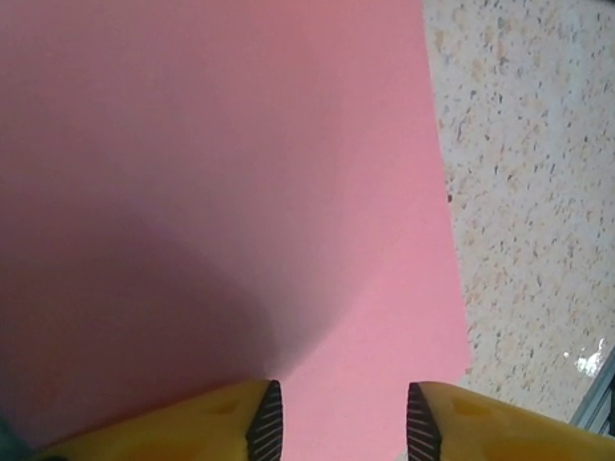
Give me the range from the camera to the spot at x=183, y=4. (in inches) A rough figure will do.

Roughly 3 in

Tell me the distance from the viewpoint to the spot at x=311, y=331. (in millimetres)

Roughly 103 mm

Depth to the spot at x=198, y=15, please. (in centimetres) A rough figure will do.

Roughly 7 cm

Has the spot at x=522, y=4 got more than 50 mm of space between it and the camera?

Yes

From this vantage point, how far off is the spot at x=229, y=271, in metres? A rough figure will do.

Roughly 0.09 m

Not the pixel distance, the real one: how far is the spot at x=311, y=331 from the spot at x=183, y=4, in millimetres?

Roughly 63 mm

